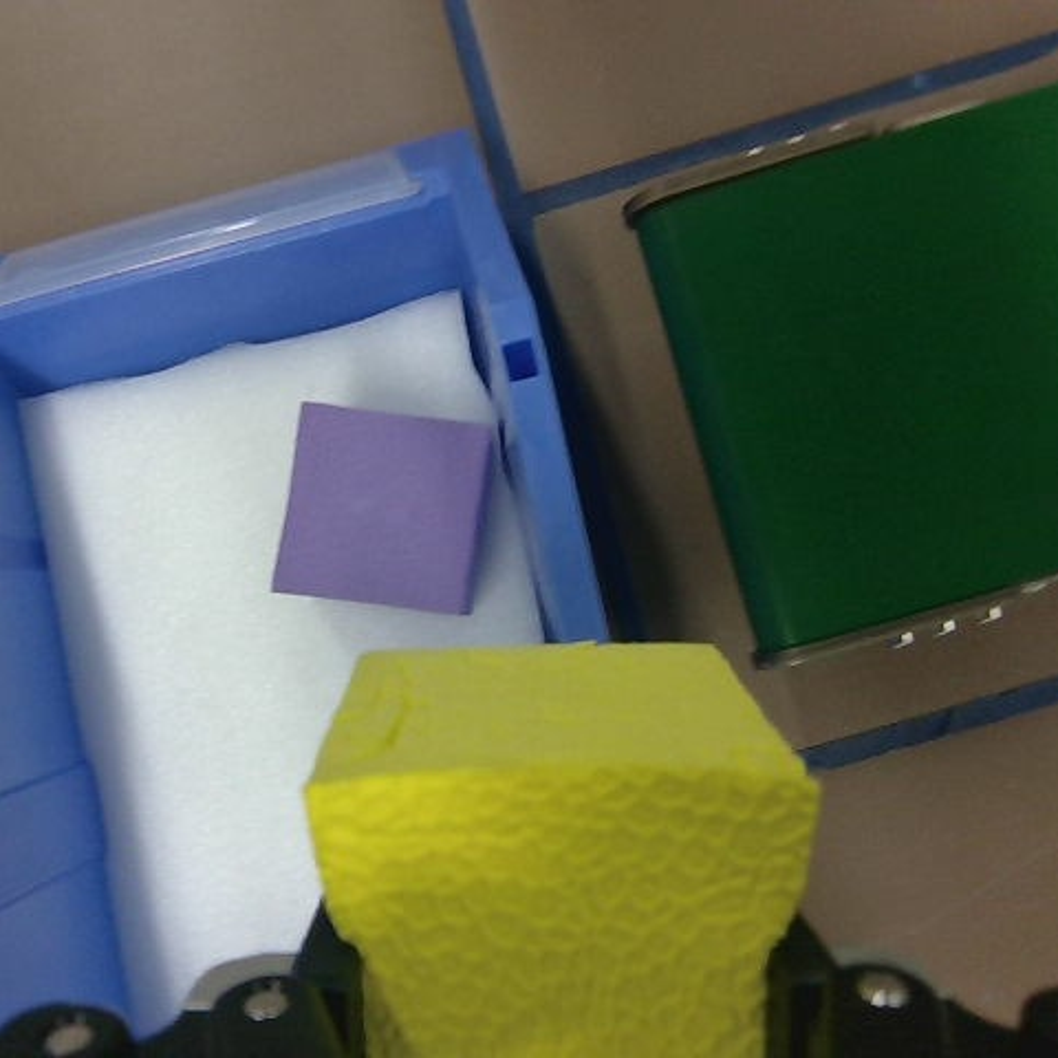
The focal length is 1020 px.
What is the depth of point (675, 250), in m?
0.335
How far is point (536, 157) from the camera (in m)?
0.411
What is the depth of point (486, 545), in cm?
36.7
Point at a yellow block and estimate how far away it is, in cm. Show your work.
Position in the image: (560, 832)
Endpoints: (318, 850), (807, 850)
Apparent span = 807 − 318 = 489 px
Real span ≈ 5.8 cm
Depth = focal length × real span / apparent span = 1020 × 5.8 / 489 = 12.1 cm
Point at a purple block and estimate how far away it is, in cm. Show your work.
Position in the image: (384, 512)
Endpoints: (289, 496), (482, 521)
Apparent span = √((482 − 289)² + (521 − 496)²) = 195 px
Real span ≈ 6.0 cm
Depth = focal length × real span / apparent span = 1020 × 6.0 / 195 = 31.4 cm
